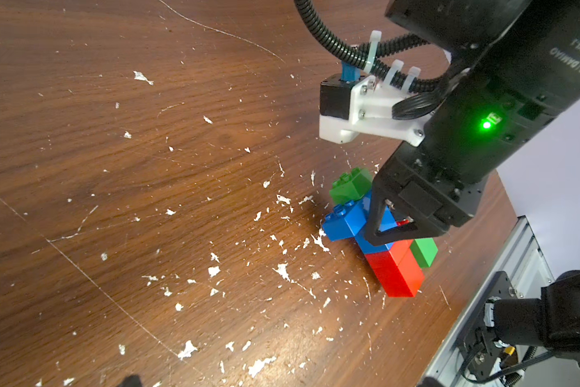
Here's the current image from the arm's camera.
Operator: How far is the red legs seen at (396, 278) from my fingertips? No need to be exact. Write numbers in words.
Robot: Twenty-four centimetres.
